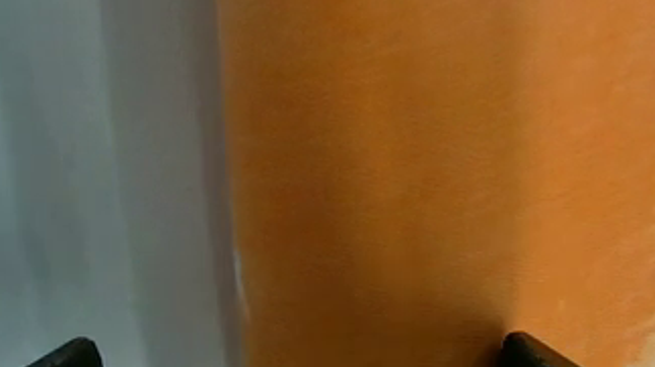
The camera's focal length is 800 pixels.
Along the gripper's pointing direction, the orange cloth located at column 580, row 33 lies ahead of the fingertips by 0.04 m.
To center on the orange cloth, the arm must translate right.
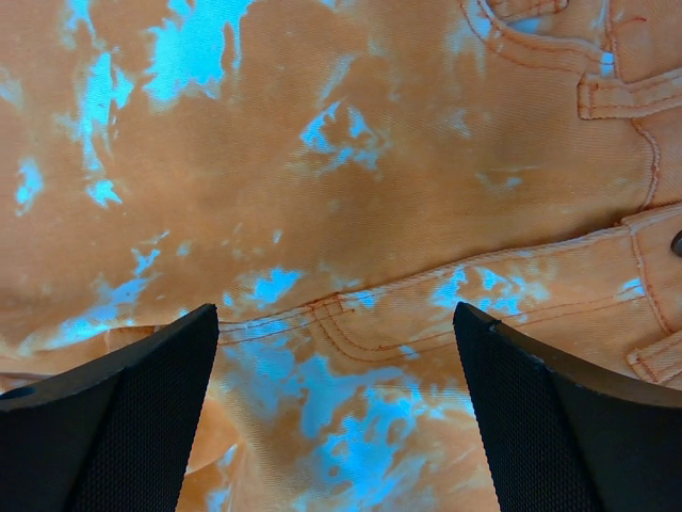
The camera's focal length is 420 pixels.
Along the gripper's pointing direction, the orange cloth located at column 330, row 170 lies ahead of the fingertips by 0.06 m.
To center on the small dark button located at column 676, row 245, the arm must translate right.
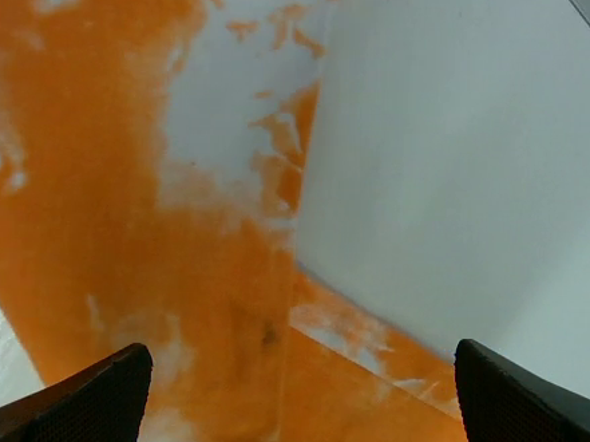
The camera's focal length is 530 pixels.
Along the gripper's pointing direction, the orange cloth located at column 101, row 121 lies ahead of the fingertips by 0.07 m.
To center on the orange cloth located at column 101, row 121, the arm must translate left.
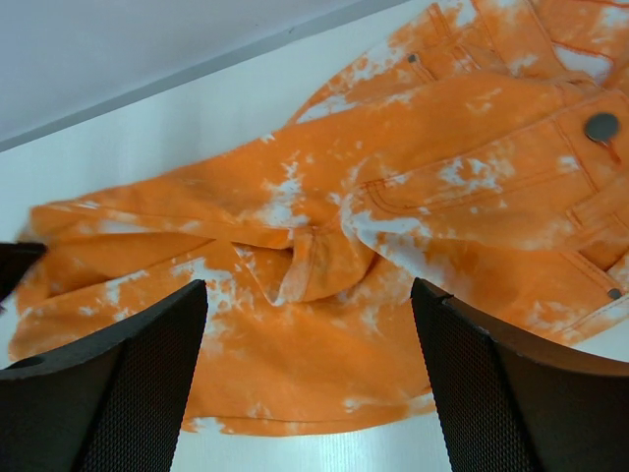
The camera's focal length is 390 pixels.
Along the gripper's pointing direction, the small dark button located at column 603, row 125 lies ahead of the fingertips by 0.15 m.
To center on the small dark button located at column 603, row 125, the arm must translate right.
